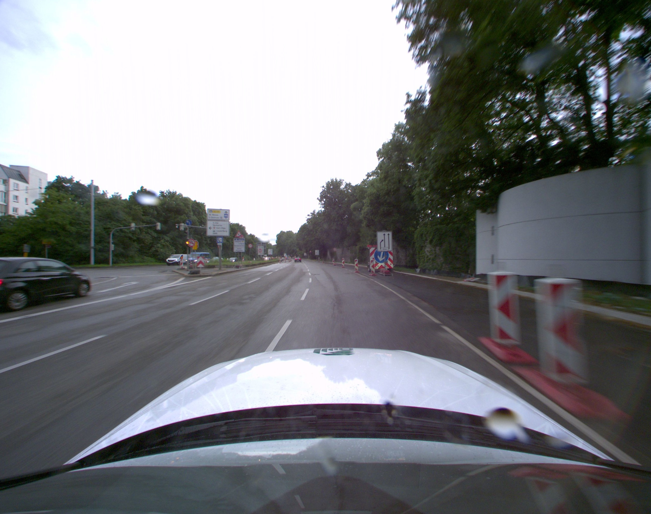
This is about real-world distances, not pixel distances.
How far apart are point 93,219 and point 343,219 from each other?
42.1 m

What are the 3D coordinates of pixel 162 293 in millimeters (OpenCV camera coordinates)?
(-6714, 1481, 9777)

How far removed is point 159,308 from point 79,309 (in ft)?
6.70

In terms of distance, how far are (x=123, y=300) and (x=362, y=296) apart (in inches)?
320

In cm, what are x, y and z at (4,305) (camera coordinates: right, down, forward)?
(-853, 129, 638)

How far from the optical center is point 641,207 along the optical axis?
7.58 m

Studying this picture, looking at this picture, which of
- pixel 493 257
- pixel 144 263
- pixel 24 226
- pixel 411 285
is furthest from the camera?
pixel 144 263

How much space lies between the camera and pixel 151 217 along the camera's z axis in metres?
53.5

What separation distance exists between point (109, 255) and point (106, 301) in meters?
37.5

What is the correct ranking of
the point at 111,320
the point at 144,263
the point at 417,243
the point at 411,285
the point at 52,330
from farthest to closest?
the point at 144,263 > the point at 417,243 > the point at 411,285 > the point at 111,320 > the point at 52,330

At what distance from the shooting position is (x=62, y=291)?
803 cm

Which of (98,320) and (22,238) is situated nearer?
(98,320)

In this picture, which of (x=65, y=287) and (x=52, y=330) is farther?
(x=65, y=287)

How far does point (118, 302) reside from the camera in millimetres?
7865

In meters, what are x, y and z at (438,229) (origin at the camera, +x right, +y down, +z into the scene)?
(9.10, -2.18, 20.45)

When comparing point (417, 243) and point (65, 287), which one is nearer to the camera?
point (65, 287)

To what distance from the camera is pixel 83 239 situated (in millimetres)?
34171

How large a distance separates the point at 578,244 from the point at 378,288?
23.4 ft

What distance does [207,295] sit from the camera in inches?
373

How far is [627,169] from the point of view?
784 cm

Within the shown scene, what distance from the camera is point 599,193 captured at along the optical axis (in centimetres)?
809

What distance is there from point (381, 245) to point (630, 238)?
1314 cm

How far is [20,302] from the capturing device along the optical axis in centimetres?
681
